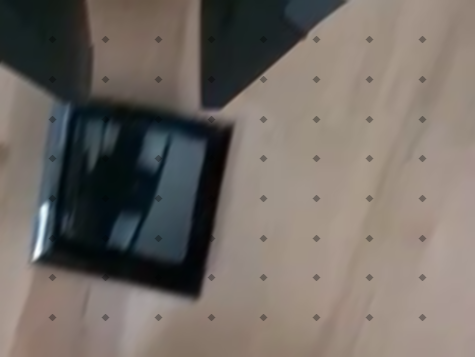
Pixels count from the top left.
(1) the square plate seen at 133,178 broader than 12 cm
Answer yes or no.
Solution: No.
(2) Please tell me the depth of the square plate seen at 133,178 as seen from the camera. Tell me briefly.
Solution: It's about 21.2 cm away.
